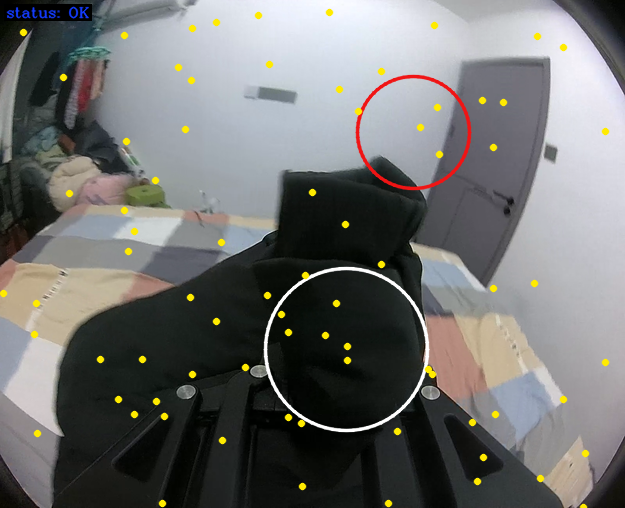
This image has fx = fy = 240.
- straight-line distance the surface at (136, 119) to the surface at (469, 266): 253.7 centimeters
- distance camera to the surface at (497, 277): 107.5 centimeters
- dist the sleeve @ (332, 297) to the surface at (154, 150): 187.9 centimeters
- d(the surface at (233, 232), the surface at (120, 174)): 124.9 centimeters
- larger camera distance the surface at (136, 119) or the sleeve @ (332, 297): The surface at (136, 119)
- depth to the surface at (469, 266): 131.9 centimeters
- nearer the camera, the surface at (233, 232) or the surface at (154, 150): The surface at (233, 232)
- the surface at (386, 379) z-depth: 6.7 centimeters
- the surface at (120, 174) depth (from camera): 119.3 centimeters
